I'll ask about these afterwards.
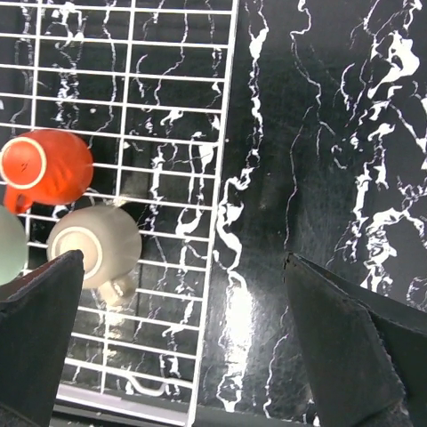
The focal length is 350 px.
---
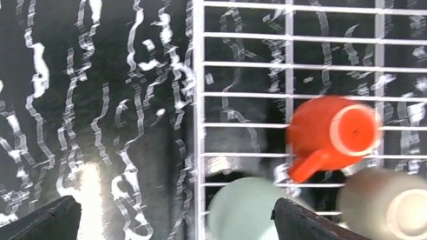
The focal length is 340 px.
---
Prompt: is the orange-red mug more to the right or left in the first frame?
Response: Left.

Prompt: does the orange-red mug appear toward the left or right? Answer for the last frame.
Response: Right.

